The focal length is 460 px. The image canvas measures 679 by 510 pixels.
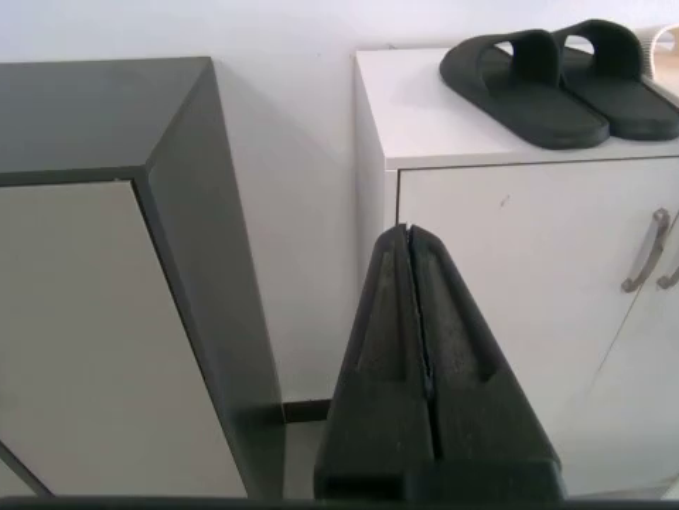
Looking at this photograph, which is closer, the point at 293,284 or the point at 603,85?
the point at 603,85

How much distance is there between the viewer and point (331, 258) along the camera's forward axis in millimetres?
699

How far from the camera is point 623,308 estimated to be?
42.6cm

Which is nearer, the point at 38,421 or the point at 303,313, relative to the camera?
the point at 38,421

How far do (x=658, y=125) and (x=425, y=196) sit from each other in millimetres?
167

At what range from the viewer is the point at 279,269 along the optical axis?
28.05 inches

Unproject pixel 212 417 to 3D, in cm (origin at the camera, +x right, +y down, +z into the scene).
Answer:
(-13.4, 17.3, 49.8)

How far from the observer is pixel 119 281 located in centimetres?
37.5

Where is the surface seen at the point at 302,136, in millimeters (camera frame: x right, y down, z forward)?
(-45, -144, 571)

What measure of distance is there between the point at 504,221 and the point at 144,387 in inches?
14.52

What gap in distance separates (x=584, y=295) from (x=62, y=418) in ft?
1.741

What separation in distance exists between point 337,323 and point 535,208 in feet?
1.657

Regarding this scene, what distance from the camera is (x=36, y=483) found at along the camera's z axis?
0.564m

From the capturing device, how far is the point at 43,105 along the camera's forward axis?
41.0 centimetres

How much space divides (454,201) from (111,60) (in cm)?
40.2

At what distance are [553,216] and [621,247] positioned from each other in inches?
3.17

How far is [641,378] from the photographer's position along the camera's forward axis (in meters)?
0.514

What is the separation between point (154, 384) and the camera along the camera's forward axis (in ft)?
1.505

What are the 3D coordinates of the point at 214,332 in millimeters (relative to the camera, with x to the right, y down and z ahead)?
(-124, 77, 469)

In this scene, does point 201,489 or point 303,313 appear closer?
point 201,489

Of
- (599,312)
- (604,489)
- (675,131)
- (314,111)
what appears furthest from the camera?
(604,489)

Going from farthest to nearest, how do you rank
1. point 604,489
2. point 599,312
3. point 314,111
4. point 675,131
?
1. point 604,489
2. point 314,111
3. point 599,312
4. point 675,131

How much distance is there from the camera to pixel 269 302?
761 mm
